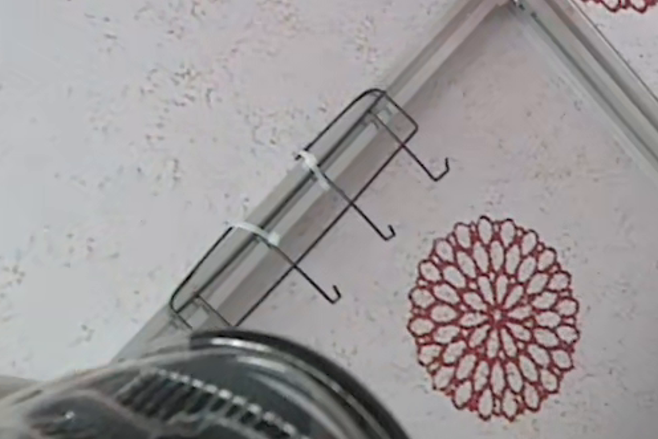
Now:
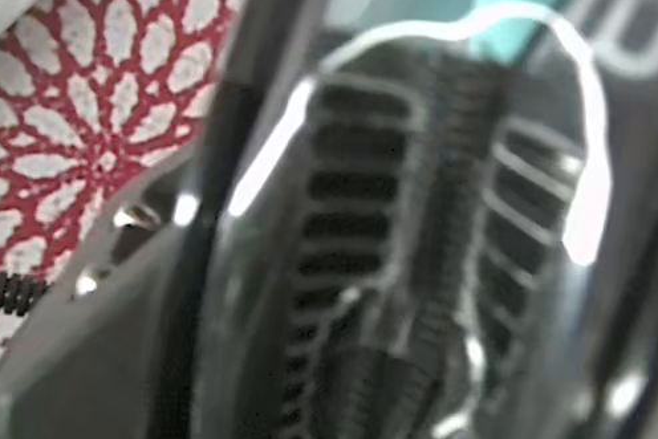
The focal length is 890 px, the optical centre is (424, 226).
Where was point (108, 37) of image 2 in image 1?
out of view
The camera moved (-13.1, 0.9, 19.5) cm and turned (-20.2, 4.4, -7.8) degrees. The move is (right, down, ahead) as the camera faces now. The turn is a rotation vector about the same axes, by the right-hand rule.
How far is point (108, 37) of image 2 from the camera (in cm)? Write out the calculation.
Match in image 1: out of view, so can't triangulate
Estimated depth ~ 45.5 cm
